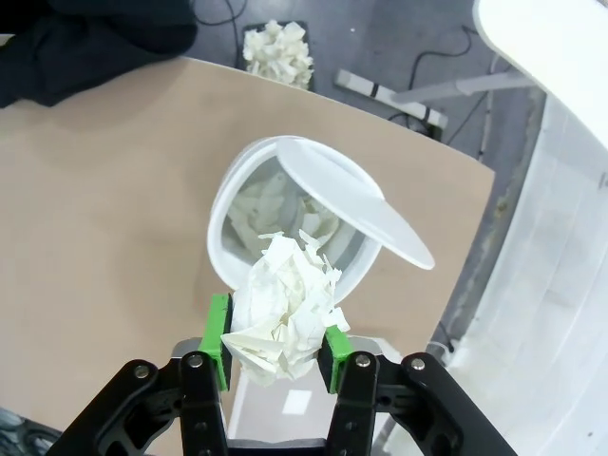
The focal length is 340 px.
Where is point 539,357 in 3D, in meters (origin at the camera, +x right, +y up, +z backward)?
(0.946, -0.489, -1.110)

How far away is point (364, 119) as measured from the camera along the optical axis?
1.243ft

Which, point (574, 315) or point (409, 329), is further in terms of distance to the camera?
point (574, 315)

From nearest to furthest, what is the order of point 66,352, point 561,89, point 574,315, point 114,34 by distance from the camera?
1. point 114,34
2. point 66,352
3. point 561,89
4. point 574,315

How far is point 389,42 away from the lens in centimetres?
117.3

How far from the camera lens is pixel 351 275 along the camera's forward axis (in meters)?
0.287

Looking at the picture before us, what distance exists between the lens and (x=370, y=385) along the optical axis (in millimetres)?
90

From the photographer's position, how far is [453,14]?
118.0 centimetres

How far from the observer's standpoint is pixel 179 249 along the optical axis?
0.379 m

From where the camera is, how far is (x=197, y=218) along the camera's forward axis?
14.66 inches

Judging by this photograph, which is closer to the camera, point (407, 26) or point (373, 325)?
point (373, 325)

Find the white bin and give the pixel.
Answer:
(286, 223)

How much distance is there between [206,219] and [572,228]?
140.2 centimetres

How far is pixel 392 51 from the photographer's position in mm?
1186

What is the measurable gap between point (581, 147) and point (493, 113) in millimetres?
444

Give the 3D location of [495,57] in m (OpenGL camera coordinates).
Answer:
(0.878, 0.822, -1.272)

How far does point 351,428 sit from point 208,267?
340 millimetres

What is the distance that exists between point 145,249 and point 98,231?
6.2 cm
